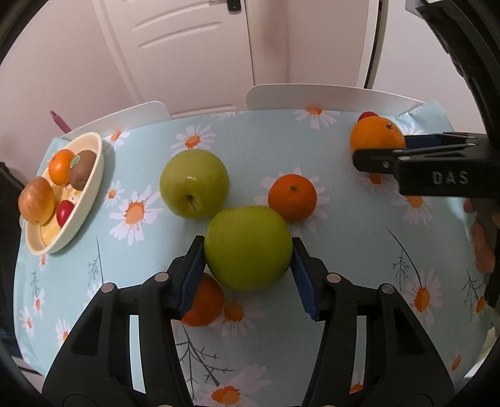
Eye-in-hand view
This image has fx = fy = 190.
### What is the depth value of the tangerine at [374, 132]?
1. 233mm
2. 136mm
2. 136mm

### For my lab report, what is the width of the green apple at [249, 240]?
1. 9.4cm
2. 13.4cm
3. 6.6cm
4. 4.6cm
4. 4.6cm

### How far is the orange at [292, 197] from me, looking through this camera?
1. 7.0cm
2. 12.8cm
2. 12.8cm

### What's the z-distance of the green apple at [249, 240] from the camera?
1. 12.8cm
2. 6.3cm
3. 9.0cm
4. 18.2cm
3. 9.0cm

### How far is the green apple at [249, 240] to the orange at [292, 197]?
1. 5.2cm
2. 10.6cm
1. 5.2cm

